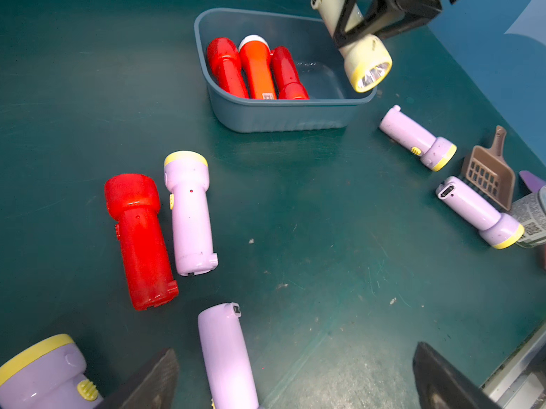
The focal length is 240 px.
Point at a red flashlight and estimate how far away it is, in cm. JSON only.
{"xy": [131, 195], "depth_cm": 21.6}
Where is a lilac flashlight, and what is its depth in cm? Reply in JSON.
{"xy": [501, 230], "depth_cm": 32.8}
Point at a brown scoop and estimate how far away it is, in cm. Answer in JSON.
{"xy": [486, 172], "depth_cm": 41.2}
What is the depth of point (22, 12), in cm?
30.8
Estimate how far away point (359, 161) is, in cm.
35.7
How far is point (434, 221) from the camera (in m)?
0.349
